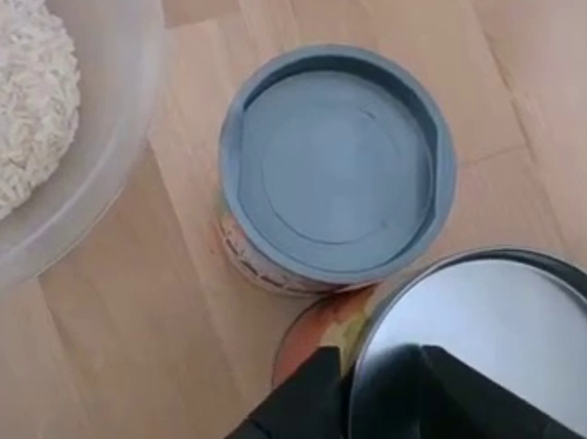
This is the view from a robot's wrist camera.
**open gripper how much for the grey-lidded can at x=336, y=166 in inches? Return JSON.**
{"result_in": 2.5}

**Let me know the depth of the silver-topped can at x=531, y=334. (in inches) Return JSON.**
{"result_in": 4.8}

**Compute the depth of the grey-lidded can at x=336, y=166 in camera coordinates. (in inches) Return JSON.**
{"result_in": 5.7}

